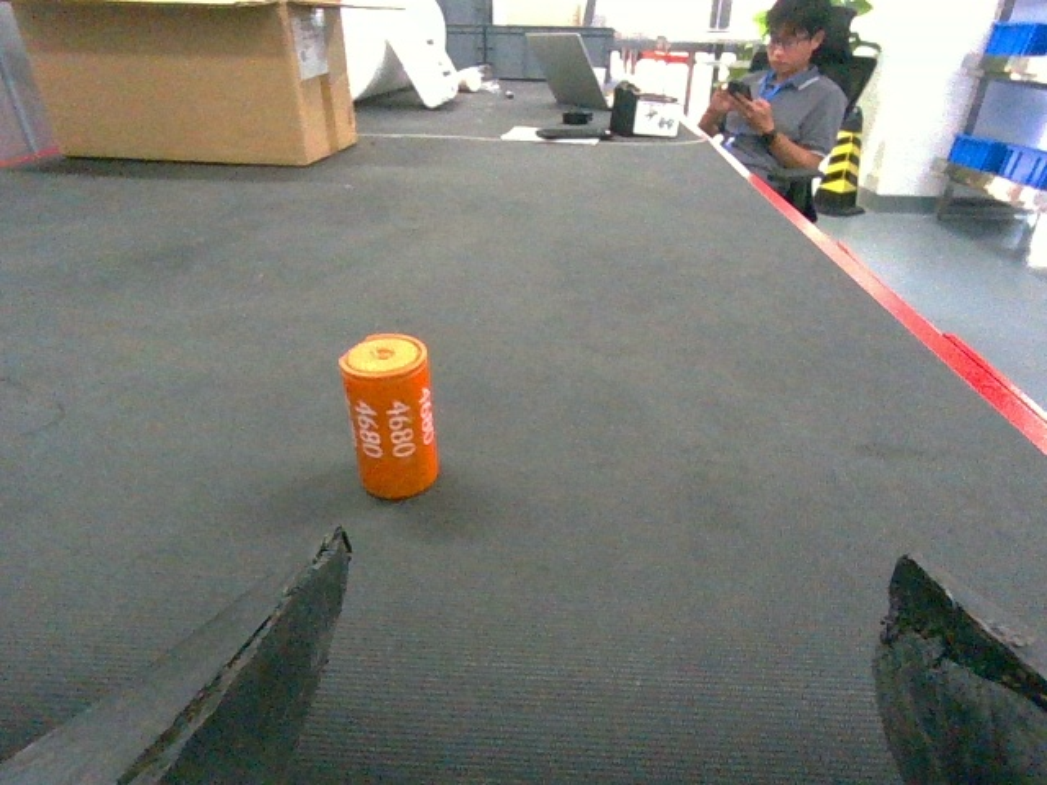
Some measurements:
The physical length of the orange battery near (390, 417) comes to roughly 9.2 centimeters.
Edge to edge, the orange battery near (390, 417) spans 4.4 centimeters.
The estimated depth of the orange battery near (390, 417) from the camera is 34.1 centimeters.
